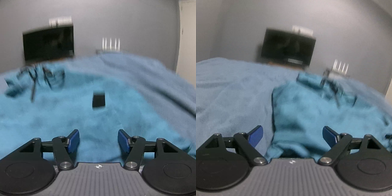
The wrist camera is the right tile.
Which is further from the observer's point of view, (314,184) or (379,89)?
(379,89)

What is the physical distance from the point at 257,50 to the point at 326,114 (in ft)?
5.82

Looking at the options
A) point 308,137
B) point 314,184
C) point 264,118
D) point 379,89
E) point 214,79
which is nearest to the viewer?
point 314,184

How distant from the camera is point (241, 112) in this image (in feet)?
0.87

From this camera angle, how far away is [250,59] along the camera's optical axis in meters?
1.75

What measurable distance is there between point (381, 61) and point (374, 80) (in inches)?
18.72

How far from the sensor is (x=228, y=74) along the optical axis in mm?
430

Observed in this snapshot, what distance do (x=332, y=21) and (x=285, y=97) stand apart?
6.514ft

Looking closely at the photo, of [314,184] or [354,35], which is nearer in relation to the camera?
[314,184]

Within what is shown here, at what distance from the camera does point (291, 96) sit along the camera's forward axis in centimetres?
34.9

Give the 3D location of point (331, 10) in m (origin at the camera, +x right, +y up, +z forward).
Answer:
(0.673, 1.581, 1.507)

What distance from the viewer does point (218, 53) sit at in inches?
64.69

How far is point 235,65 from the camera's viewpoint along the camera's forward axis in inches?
23.21

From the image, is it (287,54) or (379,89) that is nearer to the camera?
(287,54)

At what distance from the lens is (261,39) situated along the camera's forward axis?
1.65 m

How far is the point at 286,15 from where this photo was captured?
1538mm

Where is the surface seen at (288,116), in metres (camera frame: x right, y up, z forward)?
(-0.012, -0.040, 0.241)

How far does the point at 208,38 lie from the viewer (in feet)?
4.72

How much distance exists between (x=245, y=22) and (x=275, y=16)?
0.53 meters

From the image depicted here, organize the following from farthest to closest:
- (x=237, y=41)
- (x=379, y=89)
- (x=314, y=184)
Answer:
(x=379, y=89), (x=237, y=41), (x=314, y=184)

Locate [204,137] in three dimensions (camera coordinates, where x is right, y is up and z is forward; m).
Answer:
(-0.171, -0.072, 0.155)

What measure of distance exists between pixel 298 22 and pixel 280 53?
0.67m

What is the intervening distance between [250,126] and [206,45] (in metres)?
2.22
